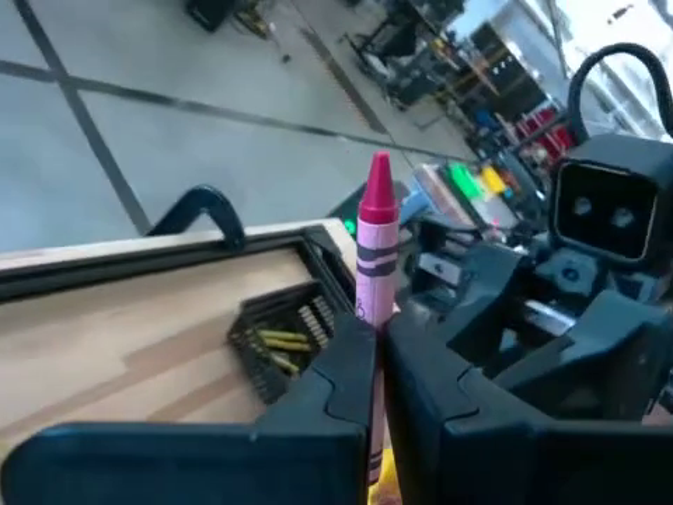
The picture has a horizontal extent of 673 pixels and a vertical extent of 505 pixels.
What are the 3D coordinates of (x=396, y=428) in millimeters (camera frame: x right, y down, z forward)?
(11, 33, 84)

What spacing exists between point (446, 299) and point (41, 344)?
11.99 inches

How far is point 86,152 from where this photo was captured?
1.702 m

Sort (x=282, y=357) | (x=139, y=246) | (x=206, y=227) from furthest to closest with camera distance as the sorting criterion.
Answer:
(x=206, y=227), (x=282, y=357), (x=139, y=246)

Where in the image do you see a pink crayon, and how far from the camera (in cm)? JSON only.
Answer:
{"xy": [375, 230], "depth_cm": 9.3}

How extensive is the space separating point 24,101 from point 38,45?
39.8 cm

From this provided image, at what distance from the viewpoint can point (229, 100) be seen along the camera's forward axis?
2814 millimetres

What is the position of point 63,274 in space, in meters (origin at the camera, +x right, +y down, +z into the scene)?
(-0.228, 0.018, 0.378)

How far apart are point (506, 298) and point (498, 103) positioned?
18.419 feet

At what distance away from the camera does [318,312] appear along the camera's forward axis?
1.905ft

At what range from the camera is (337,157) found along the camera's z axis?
3.548 m

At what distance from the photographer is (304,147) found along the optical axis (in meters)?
3.218

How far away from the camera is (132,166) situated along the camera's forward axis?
1.840 m

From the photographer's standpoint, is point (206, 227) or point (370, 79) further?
point (370, 79)

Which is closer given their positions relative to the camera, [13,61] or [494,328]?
[494,328]

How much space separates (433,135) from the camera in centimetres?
572.9

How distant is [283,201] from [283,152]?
0.523 metres

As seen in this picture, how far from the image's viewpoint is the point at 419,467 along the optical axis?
0.071 metres
